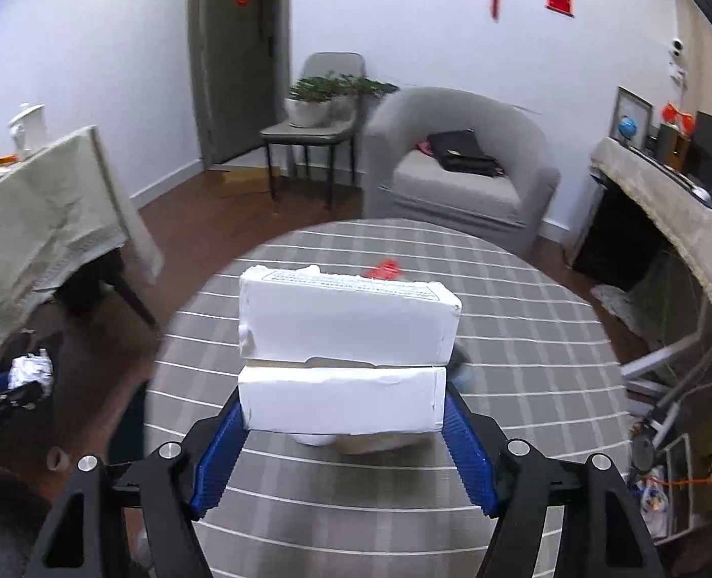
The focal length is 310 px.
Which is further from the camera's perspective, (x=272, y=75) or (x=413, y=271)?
(x=272, y=75)

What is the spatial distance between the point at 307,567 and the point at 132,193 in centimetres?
226.7

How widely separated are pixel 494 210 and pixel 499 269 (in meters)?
0.740

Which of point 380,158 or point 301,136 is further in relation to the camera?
point 301,136

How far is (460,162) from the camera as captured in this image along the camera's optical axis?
1.114 meters

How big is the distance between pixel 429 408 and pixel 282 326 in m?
0.059

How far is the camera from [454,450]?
0.291ft

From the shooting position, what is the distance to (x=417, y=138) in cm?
129.8

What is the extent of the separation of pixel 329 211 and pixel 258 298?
150.4 centimetres

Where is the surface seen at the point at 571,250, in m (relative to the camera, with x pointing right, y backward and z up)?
(1.145, -1.351, 0.217)

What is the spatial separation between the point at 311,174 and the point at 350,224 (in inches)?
62.48

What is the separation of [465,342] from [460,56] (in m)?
1.553

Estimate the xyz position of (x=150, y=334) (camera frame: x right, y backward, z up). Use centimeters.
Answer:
(-73.2, -92.1, -15.3)

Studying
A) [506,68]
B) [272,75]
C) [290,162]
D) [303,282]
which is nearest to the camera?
[303,282]

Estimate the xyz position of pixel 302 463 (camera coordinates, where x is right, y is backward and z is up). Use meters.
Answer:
(-0.038, -0.195, -0.125)

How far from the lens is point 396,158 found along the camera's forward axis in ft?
3.597

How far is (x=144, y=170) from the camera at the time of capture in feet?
5.440

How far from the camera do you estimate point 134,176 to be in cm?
159.9

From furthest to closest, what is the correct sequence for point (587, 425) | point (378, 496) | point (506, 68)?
point (506, 68) > point (587, 425) > point (378, 496)

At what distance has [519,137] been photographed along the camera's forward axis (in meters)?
1.070

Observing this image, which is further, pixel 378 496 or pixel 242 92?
pixel 242 92

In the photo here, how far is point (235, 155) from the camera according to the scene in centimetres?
240.0

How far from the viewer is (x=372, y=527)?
0.527 feet
